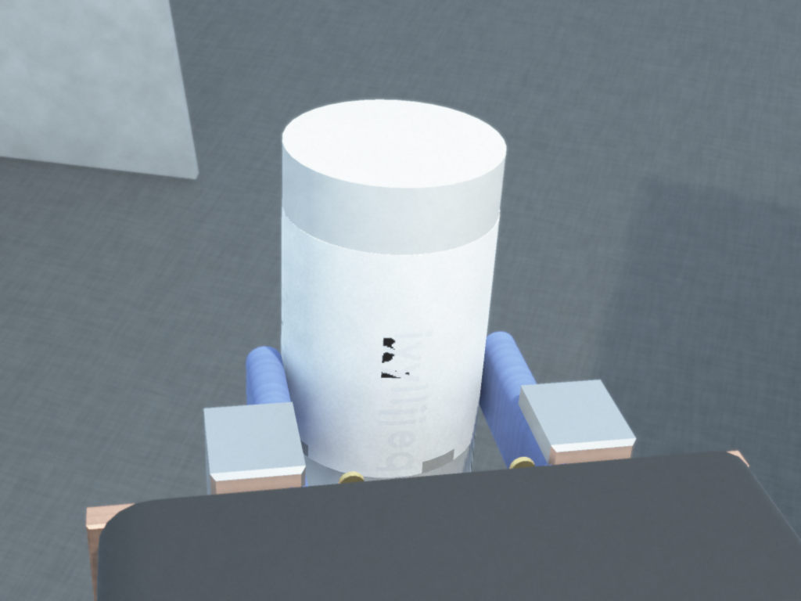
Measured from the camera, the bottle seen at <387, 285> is 24 cm away.
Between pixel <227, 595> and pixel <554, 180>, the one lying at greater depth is pixel <554, 180>.
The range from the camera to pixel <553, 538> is 20 cm.
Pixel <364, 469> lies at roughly 26 cm from the camera.
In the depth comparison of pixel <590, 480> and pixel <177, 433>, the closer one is pixel <590, 480>.
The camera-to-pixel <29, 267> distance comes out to 153 cm.
